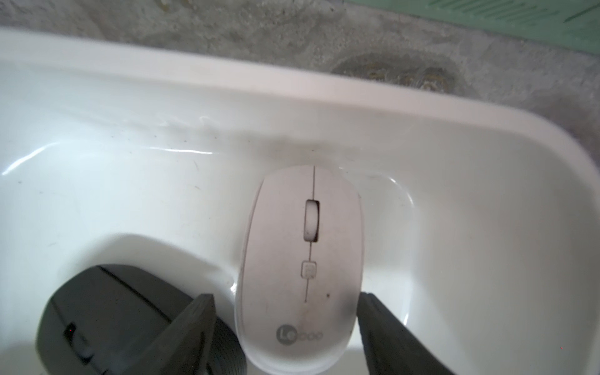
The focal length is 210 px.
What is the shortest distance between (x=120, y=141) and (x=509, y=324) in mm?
184

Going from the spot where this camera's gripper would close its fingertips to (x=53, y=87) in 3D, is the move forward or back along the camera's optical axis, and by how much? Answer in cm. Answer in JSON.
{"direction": "back", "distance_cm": 3.2}

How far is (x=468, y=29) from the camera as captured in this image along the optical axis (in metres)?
0.12

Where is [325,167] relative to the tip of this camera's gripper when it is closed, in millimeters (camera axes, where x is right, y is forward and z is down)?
(20, 19, -60)

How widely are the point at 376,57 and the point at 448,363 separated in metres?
0.15

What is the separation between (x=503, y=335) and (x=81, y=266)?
0.20 m

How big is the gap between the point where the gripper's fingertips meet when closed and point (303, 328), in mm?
15

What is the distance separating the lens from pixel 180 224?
11.2 centimetres

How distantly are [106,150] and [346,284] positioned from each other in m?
0.12

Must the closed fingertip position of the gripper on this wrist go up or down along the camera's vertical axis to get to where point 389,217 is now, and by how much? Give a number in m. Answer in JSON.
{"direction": "up", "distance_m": 0.033}

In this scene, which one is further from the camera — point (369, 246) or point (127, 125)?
point (369, 246)

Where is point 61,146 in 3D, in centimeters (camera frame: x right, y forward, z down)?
(-10.4, 9.6, -1.6)

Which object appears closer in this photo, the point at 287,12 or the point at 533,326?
the point at 533,326

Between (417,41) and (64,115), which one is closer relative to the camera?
(64,115)

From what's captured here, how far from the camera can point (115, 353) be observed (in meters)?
0.09

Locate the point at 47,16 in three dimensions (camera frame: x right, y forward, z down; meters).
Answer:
(-0.114, 0.099, -0.075)

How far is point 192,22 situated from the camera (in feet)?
0.34

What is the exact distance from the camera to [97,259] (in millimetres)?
109

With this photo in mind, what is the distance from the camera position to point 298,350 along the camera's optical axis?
0.08 m

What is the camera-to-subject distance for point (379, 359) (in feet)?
0.25

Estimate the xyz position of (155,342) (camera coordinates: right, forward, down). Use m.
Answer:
(-0.041, 0.064, 0.045)

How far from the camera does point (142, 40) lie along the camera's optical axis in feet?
0.34

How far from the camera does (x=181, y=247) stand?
11.3 centimetres

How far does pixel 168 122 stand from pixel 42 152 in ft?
0.21

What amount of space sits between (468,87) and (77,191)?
21.6 centimetres
